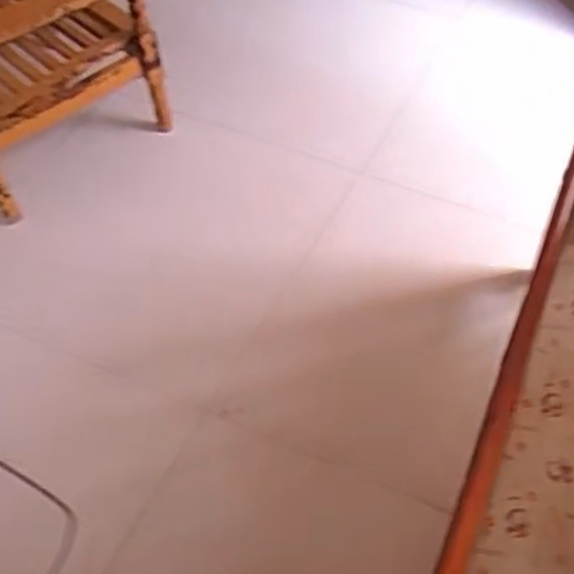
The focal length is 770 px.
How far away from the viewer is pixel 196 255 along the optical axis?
7.051 ft

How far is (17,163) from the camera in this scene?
7.422 feet

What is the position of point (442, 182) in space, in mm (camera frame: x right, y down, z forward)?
(430, -287, 2070)

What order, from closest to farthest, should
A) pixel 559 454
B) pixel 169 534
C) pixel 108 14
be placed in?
pixel 559 454 → pixel 169 534 → pixel 108 14

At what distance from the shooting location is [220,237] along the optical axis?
7.066 ft

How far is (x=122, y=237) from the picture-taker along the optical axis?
2.195 meters

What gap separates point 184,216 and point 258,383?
644mm

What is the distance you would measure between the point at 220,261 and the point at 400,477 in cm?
82.9

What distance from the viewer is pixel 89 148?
2.272 metres

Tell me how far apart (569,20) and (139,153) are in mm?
1424

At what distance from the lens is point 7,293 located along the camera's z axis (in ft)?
6.811

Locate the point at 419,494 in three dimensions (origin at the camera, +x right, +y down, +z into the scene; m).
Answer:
(0.272, 0.426, 1.553)

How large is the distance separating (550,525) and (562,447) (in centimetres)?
12.0

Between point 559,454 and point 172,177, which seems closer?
point 559,454

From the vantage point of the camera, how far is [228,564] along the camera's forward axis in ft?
4.973

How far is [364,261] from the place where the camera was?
199.9cm

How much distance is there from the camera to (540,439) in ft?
3.582

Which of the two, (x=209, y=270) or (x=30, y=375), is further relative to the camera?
(x=209, y=270)

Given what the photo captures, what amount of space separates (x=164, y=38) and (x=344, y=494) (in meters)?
1.576

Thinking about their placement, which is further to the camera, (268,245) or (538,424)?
(268,245)

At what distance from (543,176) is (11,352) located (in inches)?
54.83

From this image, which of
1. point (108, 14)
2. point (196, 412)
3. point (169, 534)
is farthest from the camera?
point (108, 14)

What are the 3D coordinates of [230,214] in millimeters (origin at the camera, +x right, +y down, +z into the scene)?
(-151, -202, 2178)
